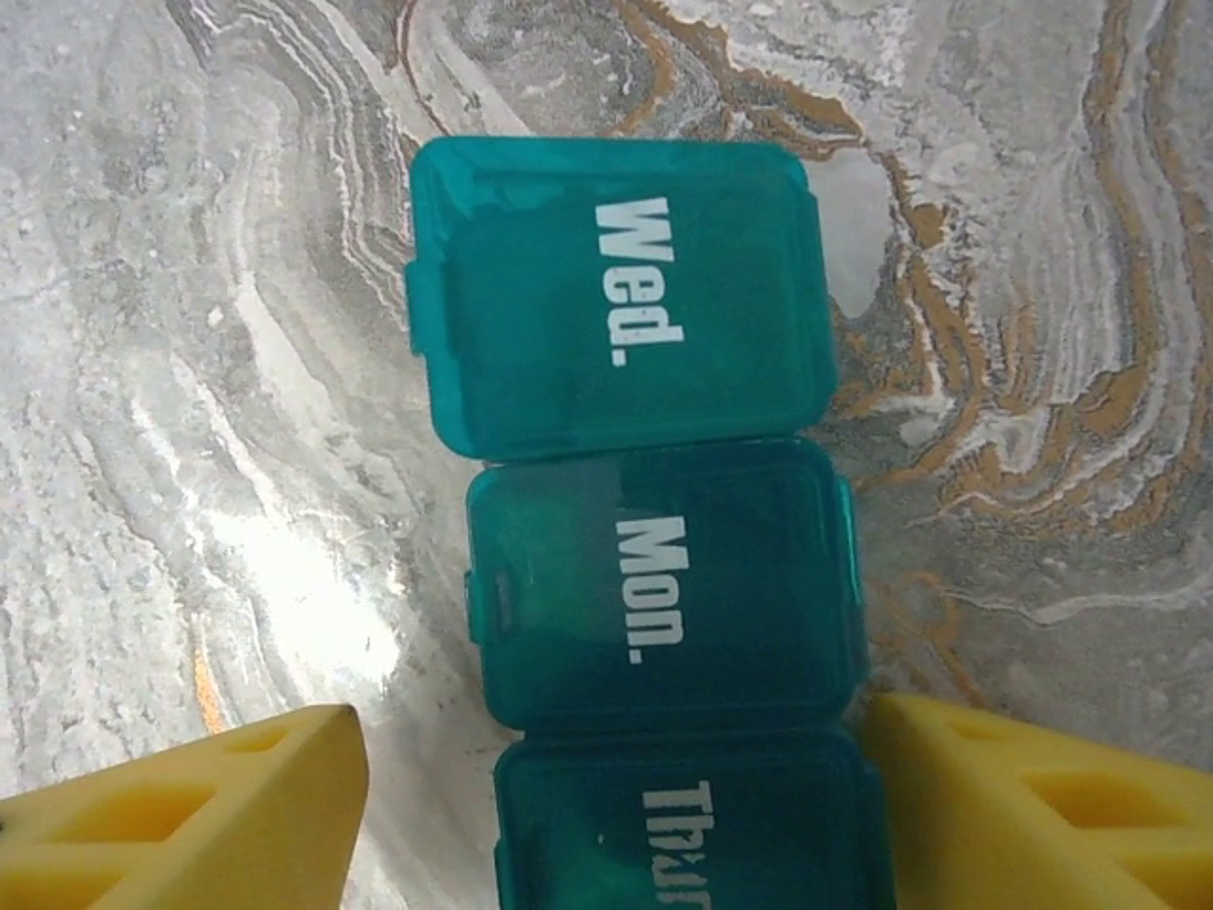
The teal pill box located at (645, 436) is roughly 4.2 cm across.
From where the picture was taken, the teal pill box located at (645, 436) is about 7.3 cm away.
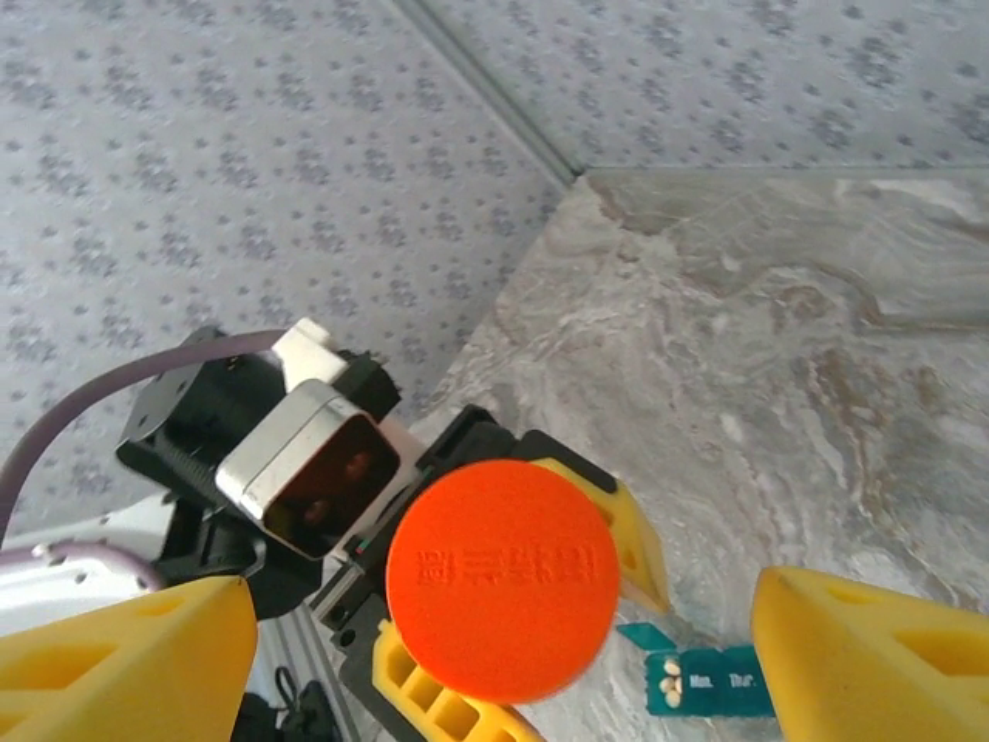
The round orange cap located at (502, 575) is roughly 4.8 cm across.
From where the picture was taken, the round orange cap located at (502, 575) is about 12.5 cm away.
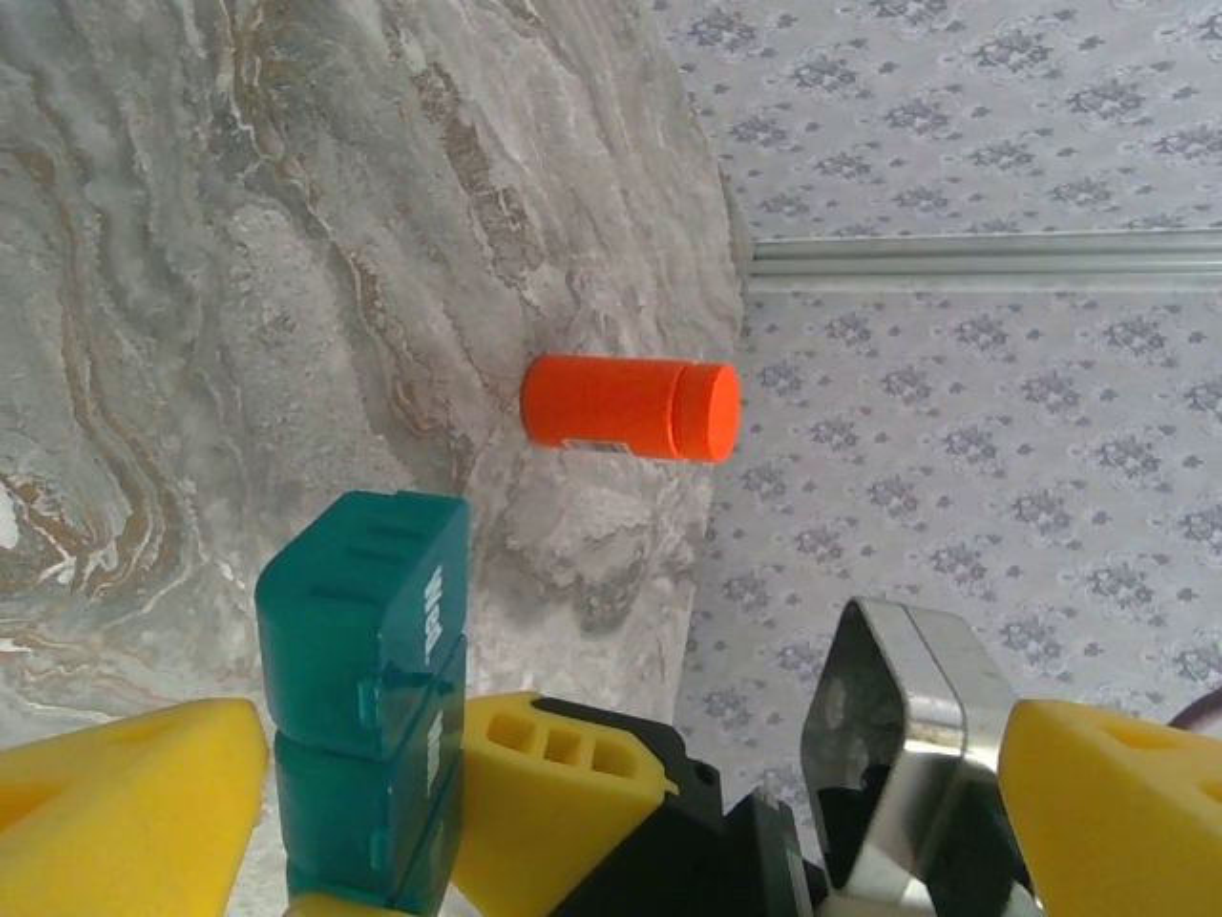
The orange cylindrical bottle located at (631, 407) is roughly 4.9 cm across.
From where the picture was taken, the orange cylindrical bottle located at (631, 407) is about 38.3 cm away.
